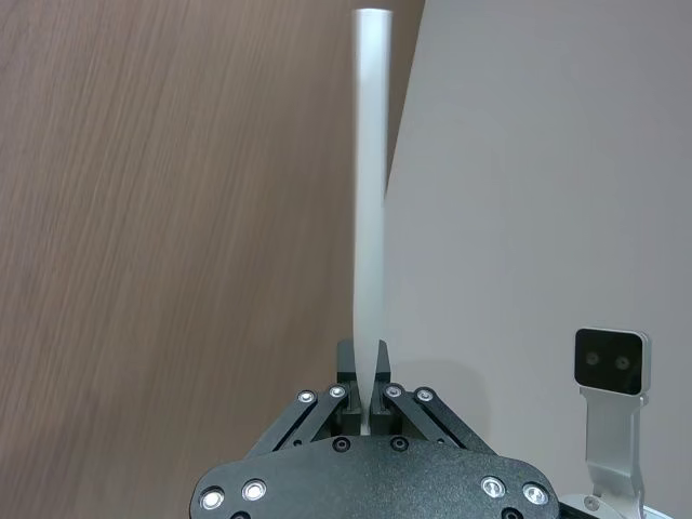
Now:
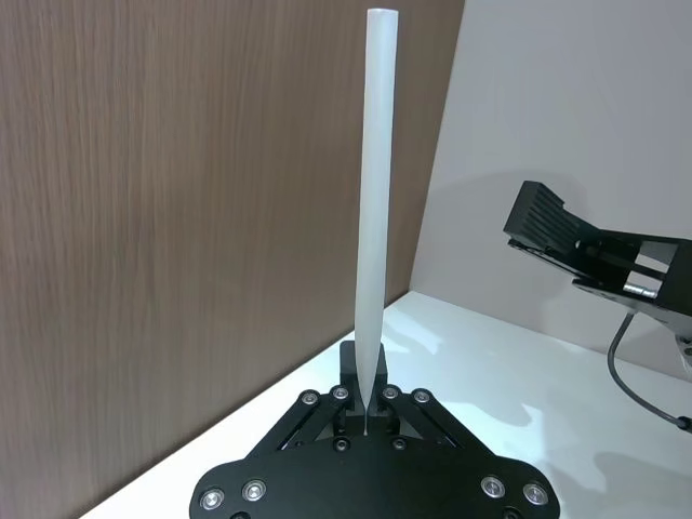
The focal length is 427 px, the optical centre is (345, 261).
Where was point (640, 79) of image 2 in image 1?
[513, 294]
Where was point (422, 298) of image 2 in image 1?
hidden
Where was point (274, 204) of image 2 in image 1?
[205, 402]
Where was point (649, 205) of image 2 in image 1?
[535, 397]
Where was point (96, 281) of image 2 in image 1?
[21, 496]
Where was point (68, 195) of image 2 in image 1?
[22, 412]
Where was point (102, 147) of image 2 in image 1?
[64, 367]
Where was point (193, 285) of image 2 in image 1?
[115, 490]
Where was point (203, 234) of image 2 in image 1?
[136, 436]
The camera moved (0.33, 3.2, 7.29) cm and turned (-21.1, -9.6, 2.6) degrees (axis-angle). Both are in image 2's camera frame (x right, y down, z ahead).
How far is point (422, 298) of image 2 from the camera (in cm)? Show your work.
Match in image 1: hidden, so can't triangulate
Estimated depth ≈ 79.3 cm
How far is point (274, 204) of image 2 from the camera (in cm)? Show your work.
Match in image 1: (205, 402)
Lens distortion: small
Corrected for the turn = (205, 402) rotated by (21.1, 9.6, -2.6) degrees = (289, 242)
Parallax in y = 242 - 204 = 38 px
Pixels from centre = 242 - 261 = -19 px
Depth = (focal length * move down - pixels from centre * move ahead) / parallax = (427 * 3.2 - (-19) * 7.29) / 38 = (1366.4 - (-138.51)) / 38 = 1504.91 / 38 = 39.6 cm
